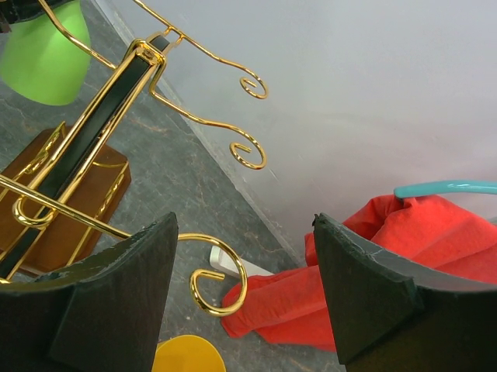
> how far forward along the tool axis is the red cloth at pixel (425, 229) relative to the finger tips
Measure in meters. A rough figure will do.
0.06 meters
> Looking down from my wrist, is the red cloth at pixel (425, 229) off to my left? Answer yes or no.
No
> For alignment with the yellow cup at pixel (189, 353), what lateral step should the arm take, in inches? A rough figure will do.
2 inches left
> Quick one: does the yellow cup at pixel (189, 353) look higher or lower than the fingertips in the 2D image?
Lower
